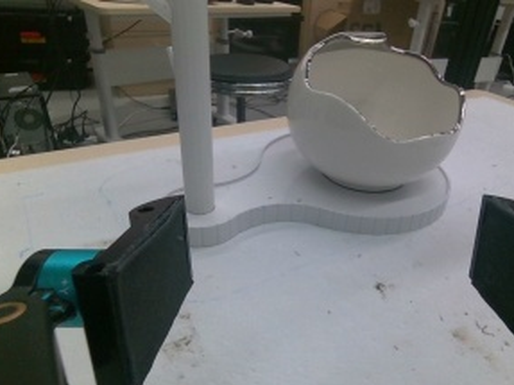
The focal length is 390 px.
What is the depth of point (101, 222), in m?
0.270
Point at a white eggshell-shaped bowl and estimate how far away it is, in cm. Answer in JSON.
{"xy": [375, 110], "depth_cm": 36.1}
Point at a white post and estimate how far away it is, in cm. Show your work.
Pixel: (190, 54)
Endpoints: (178, 107), (210, 106)
Apparent size = √((210 - 178)² + (107 - 106)²) = 32 px
Physical size ≈ 1.9 cm
Depth = focal length · physical size / apparent size = 390 · 1.9 / 32 = 23.2 cm
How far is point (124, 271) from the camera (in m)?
0.070
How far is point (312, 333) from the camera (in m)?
0.205
